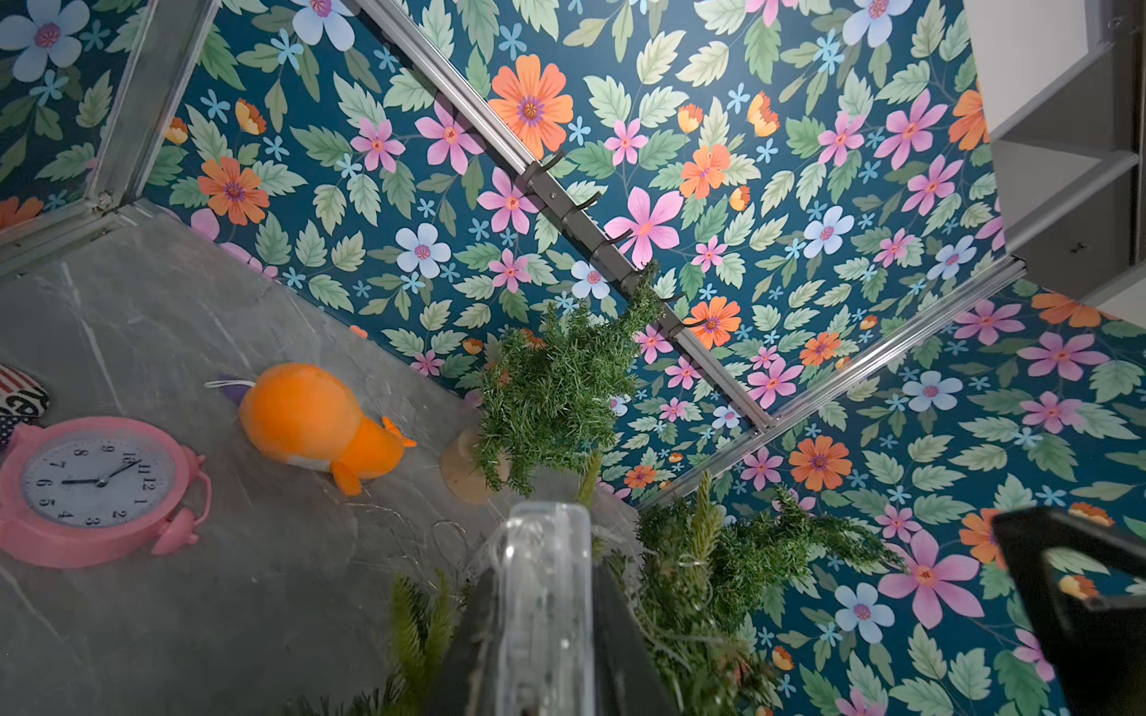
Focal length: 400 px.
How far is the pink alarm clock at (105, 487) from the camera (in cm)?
30.3
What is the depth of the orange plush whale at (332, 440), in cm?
44.2
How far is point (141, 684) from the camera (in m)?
0.293
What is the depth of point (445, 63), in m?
0.512
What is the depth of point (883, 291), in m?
0.803
